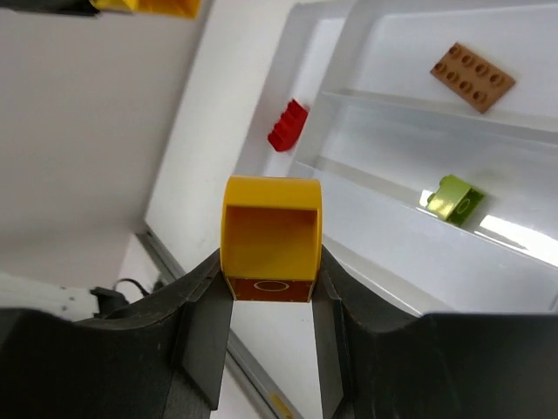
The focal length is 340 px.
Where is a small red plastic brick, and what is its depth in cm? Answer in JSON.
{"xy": [288, 130], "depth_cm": 42.7}
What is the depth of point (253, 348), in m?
0.436
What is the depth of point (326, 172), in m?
0.387
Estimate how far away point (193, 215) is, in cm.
61.1
